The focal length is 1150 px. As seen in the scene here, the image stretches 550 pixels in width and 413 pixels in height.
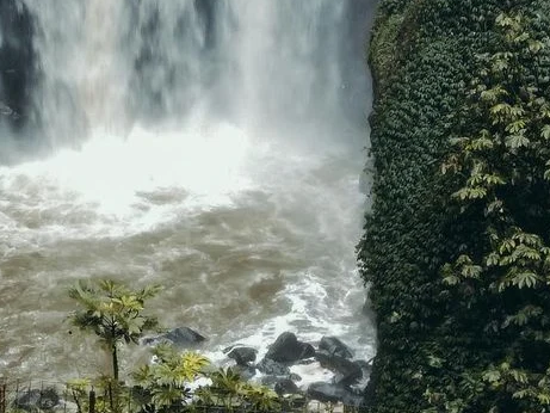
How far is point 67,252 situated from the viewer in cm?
2167

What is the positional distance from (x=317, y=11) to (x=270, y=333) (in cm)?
1201

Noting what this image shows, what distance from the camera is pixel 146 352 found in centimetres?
1840

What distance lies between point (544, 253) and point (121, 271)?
959 centimetres

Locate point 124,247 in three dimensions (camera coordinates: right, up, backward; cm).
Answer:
(-287, -78, -2192)

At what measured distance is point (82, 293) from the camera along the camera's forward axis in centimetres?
1346

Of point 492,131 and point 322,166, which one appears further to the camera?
point 322,166

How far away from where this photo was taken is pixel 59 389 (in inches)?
675

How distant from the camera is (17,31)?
27.5 metres

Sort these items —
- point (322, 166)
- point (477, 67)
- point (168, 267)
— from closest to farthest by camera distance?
point (477, 67)
point (168, 267)
point (322, 166)

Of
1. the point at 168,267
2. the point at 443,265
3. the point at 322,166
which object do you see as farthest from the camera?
the point at 322,166

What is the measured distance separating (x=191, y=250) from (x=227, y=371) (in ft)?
33.9

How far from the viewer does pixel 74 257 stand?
21475mm

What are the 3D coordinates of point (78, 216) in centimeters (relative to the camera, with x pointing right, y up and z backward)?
(-402, -20, -2339)

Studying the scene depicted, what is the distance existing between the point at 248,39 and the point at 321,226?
7.67 meters

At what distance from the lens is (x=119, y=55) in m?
28.1

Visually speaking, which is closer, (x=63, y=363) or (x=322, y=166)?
(x=63, y=363)

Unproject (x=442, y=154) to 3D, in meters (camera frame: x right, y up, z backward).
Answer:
(2.29, 0.71, -16.17)

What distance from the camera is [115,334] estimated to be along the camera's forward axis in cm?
1239

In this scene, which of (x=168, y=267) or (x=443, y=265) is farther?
(x=168, y=267)

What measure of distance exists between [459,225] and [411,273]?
98 cm

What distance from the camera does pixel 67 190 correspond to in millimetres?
24813

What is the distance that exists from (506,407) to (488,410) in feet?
0.68
